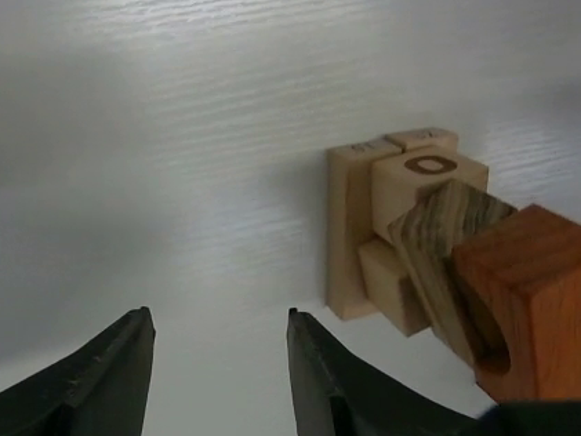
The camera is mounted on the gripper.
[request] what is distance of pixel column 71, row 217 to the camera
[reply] Roughly 7.2in.
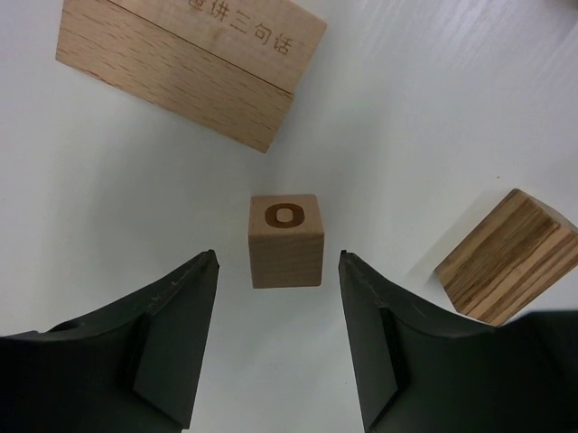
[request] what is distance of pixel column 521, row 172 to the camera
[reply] Roughly 6.3in.
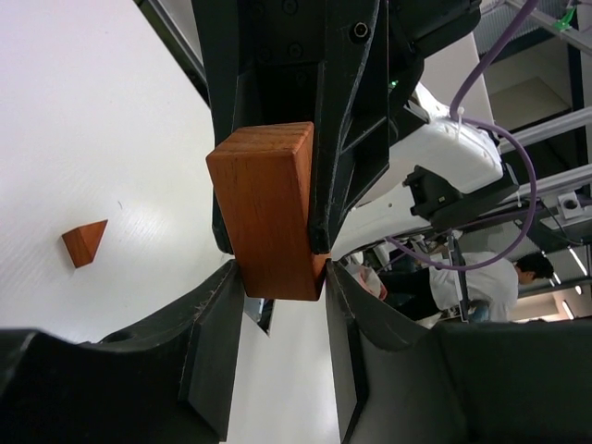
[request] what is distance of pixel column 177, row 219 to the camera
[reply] Roughly 22.7in.
